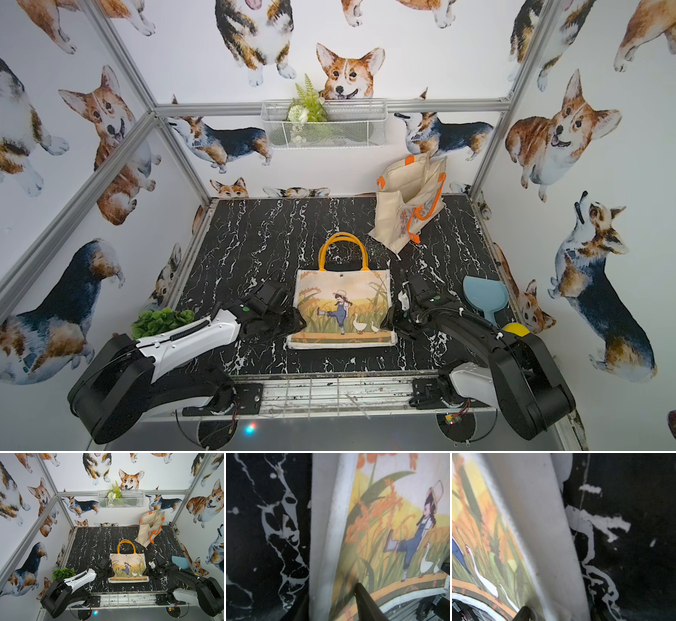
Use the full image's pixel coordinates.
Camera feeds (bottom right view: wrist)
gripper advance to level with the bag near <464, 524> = 0.7 in
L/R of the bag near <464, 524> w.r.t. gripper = Left
